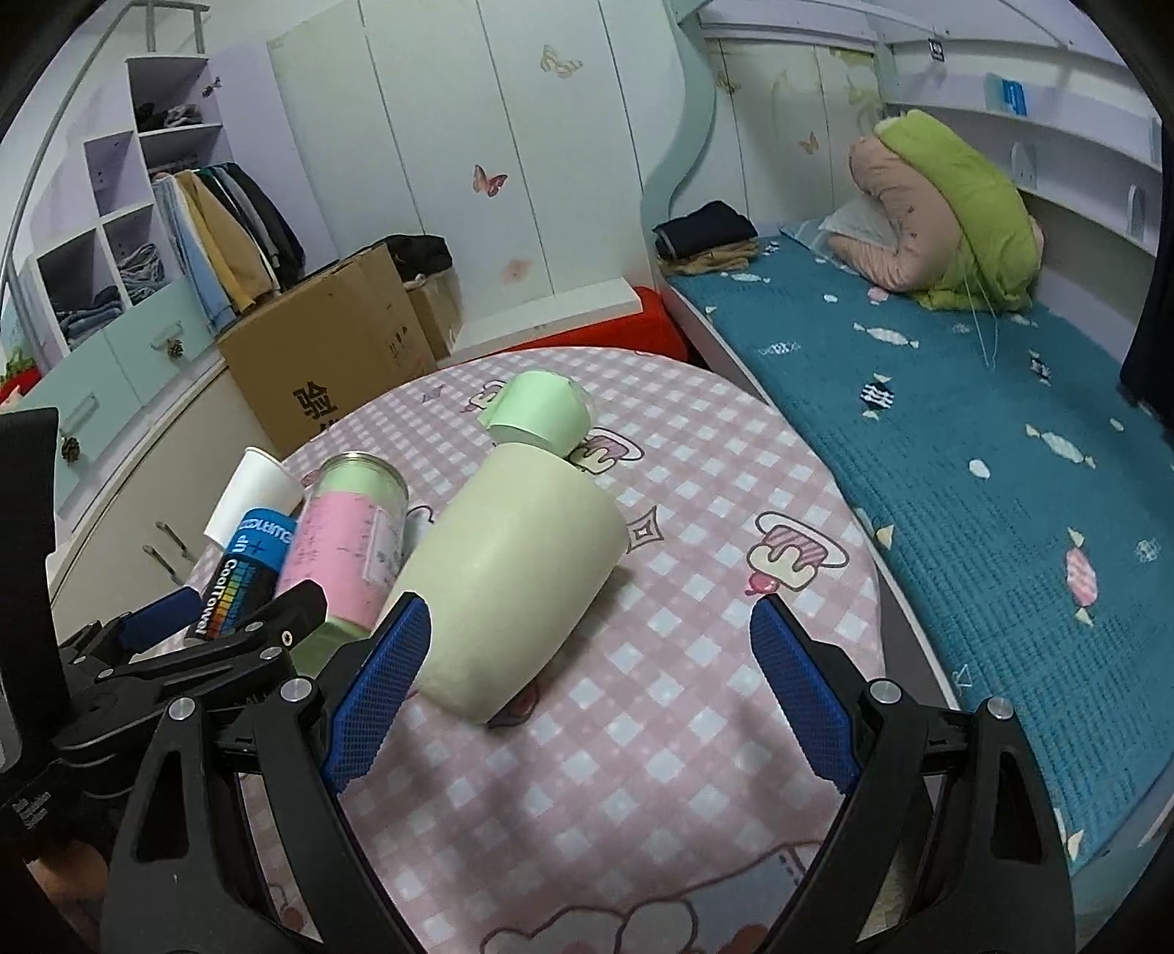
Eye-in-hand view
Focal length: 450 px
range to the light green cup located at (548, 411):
10.8 inches
